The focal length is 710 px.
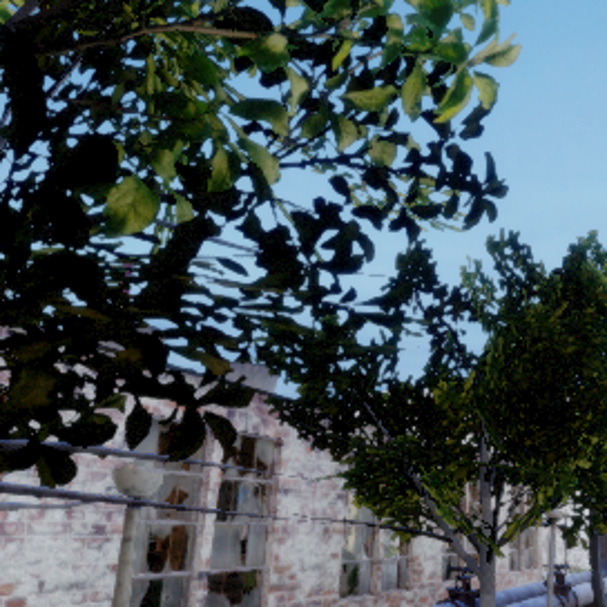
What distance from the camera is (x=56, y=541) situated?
9200 millimetres

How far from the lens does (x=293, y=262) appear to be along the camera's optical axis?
284 centimetres

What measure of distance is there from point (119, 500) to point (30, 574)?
8.61 meters

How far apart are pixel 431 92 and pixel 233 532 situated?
96.8ft

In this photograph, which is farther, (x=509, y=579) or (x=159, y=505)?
(x=509, y=579)

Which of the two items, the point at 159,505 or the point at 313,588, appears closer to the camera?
the point at 159,505

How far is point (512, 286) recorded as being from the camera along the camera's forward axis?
9393mm

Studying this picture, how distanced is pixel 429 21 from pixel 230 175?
74 centimetres

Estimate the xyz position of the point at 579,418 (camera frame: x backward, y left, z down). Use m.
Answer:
(-7.20, -2.89, 1.21)

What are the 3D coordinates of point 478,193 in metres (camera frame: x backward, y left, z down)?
(-3.53, -0.88, -0.54)

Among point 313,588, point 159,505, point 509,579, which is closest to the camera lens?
point 159,505

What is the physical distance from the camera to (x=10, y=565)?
8.63m

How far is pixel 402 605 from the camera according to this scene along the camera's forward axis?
56.5ft

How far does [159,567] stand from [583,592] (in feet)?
43.3

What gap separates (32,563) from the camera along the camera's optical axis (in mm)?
8882

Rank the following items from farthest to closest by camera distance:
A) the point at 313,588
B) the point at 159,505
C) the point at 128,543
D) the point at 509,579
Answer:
the point at 509,579
the point at 313,588
the point at 128,543
the point at 159,505

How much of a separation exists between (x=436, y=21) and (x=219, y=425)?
4.48 ft

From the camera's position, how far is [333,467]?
14.9m

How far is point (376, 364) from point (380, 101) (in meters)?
7.86

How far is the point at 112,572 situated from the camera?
9.89m

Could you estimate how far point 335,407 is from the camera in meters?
10.2

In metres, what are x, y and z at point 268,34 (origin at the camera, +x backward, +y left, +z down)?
(-1.97, 0.08, -0.71)
